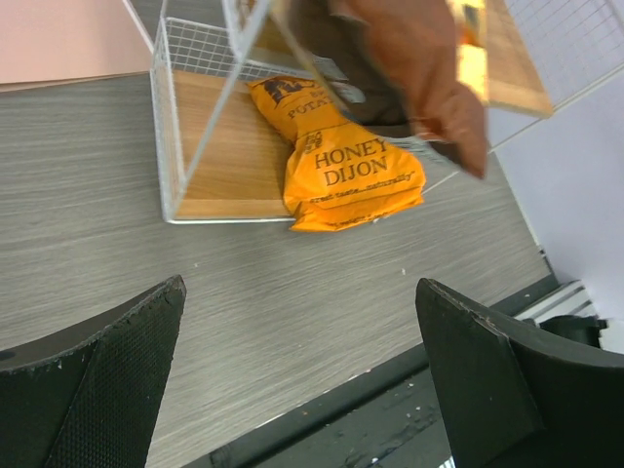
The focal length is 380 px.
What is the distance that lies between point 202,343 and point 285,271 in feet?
0.401

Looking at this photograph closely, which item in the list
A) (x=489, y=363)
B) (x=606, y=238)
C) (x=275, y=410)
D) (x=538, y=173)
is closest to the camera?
(x=489, y=363)

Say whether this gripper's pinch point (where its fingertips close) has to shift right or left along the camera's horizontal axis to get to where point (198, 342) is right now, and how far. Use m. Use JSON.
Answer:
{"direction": "left", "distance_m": 0.109}

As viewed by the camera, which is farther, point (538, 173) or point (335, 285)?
point (538, 173)

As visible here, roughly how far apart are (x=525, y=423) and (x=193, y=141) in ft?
1.385

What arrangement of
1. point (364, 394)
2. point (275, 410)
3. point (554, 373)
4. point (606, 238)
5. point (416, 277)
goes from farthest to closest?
point (606, 238)
point (416, 277)
point (364, 394)
point (275, 410)
point (554, 373)

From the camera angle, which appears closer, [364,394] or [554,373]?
[554,373]

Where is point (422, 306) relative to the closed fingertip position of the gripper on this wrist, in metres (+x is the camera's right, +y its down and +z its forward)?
(0.044, 0.008, -0.009)

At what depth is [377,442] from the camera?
16.91 inches

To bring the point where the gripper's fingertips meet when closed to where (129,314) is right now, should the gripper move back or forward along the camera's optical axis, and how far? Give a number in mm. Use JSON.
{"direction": "back", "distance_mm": 49}

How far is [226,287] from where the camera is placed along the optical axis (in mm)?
407

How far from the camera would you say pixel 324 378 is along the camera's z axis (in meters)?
0.426

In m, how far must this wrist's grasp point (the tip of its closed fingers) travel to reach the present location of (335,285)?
0.328

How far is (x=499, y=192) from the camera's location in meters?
0.712

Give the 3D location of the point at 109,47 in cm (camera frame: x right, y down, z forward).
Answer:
(-23.0, -21.4, 42.9)

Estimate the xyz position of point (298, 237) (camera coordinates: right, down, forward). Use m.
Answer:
(-0.017, 0.001, 0.470)

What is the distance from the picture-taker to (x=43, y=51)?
387 millimetres

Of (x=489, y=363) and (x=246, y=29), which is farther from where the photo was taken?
(x=246, y=29)

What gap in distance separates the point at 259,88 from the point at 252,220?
175 millimetres

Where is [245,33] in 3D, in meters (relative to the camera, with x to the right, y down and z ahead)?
(-0.032, -0.097, 0.182)

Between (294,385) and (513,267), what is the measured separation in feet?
1.491

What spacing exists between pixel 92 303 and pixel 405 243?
0.396 meters

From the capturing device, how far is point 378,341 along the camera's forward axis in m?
0.476

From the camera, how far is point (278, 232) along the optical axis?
458 mm

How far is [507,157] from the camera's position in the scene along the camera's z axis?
821 millimetres

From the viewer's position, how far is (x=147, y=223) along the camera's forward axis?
389mm

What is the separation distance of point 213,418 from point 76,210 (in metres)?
0.236
